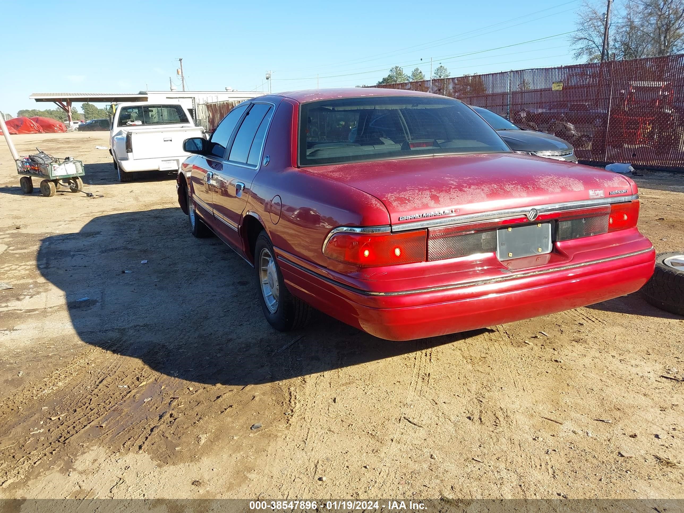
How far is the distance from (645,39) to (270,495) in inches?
1838

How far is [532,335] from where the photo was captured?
3.65 metres

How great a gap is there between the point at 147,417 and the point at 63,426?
0.44 metres

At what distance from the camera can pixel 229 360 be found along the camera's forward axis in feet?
11.5

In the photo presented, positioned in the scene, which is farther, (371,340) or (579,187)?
(371,340)

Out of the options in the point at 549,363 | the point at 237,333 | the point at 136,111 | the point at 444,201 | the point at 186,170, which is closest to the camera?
the point at 444,201

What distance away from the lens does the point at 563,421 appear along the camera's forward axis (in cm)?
267

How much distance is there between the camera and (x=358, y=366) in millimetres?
3340

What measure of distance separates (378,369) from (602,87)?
12036mm

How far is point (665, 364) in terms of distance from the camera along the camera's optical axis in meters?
3.17

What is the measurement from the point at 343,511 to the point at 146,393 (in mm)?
1566

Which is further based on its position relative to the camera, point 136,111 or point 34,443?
point 136,111

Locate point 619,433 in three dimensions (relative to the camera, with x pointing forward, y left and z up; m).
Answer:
(2.55, -1.33, -0.85)

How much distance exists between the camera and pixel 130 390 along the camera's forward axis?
127 inches

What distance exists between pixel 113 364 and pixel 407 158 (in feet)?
7.81

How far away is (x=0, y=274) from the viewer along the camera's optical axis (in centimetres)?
570

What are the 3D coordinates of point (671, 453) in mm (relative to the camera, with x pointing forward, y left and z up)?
(2383, -1479, -883)

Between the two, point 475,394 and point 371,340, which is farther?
point 371,340

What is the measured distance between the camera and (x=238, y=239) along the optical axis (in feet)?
14.1

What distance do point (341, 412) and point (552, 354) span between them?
1.44 meters

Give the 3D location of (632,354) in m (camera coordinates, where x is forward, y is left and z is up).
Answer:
(3.31, -1.81, -0.61)

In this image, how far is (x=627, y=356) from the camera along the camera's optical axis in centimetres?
328

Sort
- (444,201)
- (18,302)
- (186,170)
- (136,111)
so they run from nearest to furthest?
1. (444,201)
2. (18,302)
3. (186,170)
4. (136,111)
